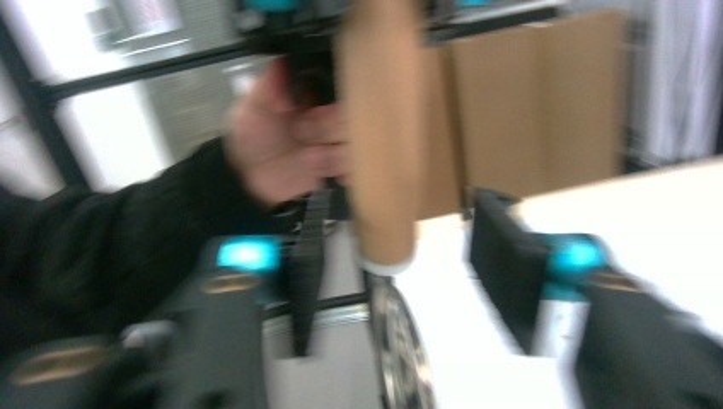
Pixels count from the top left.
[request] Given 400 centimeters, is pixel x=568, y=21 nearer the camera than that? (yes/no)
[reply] yes
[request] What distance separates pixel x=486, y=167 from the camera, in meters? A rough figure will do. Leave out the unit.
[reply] 1.88
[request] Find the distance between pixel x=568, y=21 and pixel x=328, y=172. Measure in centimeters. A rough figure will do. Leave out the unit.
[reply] 197
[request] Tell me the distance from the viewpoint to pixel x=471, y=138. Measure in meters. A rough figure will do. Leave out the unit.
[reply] 1.81
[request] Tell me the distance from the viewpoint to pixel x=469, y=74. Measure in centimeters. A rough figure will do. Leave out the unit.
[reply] 171
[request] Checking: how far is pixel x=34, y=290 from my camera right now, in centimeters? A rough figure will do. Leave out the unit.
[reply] 30
